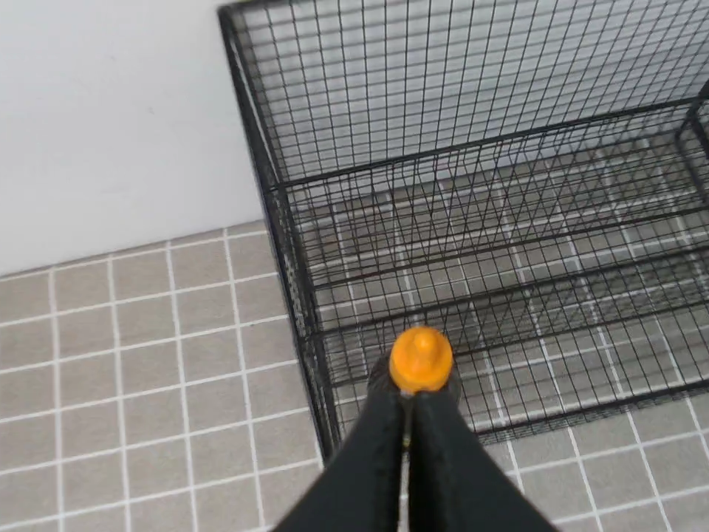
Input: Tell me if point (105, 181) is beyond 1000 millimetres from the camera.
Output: no
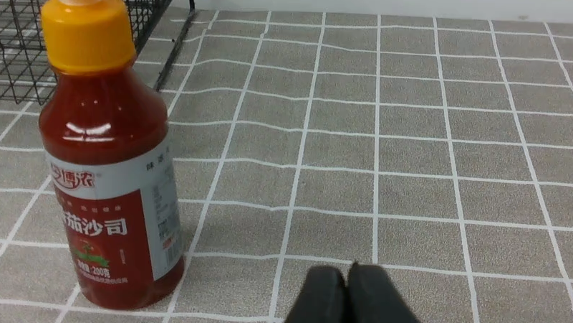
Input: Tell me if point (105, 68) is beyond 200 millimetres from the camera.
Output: yes
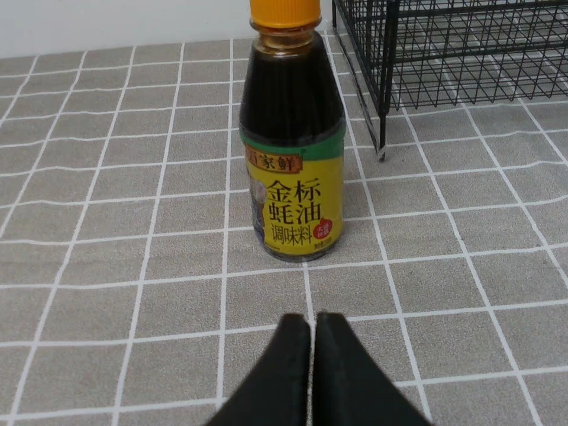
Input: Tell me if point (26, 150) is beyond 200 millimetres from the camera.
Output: yes
